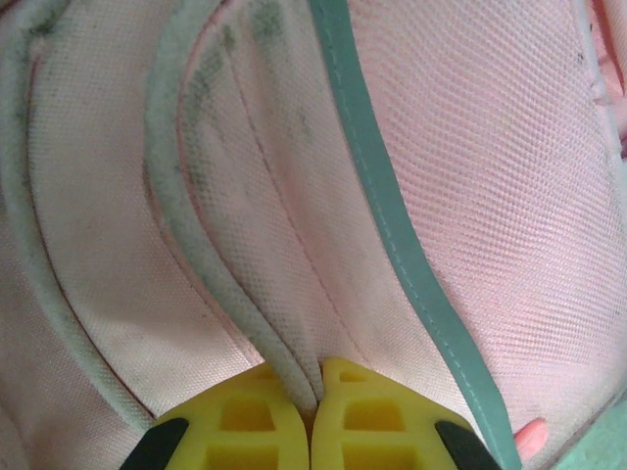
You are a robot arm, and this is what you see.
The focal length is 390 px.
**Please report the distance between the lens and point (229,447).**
2.3 in

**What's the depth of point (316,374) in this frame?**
3.1 in

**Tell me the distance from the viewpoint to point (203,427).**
2.4 in

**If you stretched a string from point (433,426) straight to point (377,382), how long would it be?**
0.6 in

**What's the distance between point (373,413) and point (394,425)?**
0.2 in

